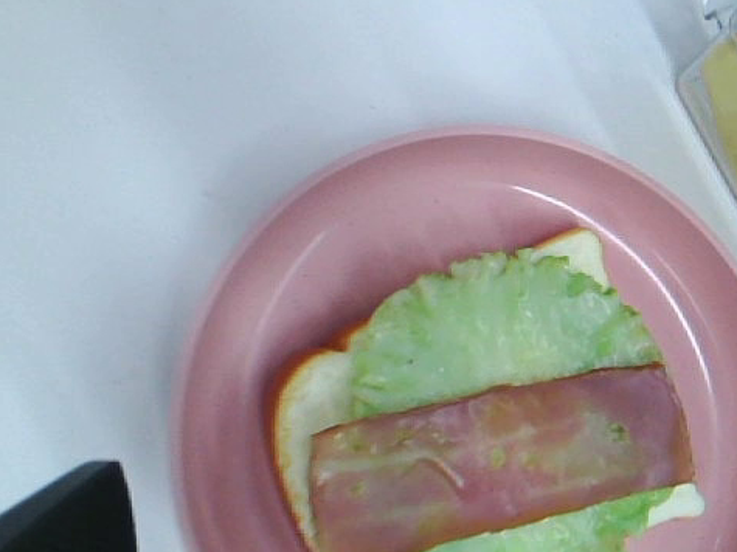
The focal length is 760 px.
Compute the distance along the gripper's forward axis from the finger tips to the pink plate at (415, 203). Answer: 16.4 cm.
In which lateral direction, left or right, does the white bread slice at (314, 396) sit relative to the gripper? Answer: Left.
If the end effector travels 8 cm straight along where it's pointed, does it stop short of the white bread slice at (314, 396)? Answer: Yep.
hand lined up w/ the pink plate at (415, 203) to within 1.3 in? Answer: Yep.
